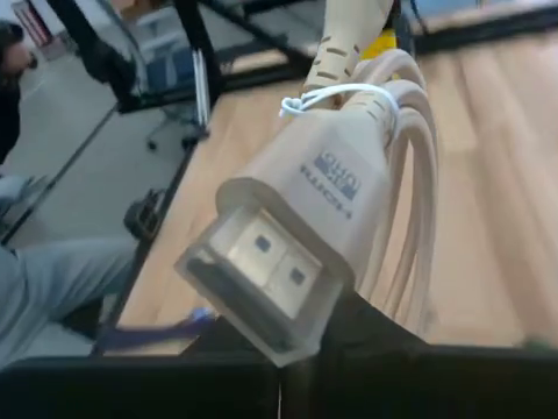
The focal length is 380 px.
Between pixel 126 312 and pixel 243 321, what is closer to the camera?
pixel 243 321

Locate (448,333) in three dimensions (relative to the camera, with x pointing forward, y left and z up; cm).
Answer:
(37.3, -16.1, -11.9)

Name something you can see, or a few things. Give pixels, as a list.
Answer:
- thin white twist tie [359, 86]
- cream coiled cable [403, 175]
- cream moulded cable plug [281, 251]

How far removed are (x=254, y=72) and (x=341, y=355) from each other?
883 mm

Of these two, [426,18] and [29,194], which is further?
[29,194]

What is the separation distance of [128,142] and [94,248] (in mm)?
2004

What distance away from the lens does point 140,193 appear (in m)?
2.22

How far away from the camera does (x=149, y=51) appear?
2.10 meters

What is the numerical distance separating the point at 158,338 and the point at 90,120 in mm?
3325

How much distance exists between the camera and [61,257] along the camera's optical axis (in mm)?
872

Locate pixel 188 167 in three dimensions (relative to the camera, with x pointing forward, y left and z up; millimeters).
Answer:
(691, 168, 79)

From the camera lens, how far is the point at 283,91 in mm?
805

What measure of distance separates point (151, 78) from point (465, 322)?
2.12 m

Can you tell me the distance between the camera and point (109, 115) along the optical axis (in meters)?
3.22

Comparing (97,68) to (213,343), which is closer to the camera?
(213,343)

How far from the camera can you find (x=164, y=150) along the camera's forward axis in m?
2.50

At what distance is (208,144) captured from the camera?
0.73 m

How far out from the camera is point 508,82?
62.8cm
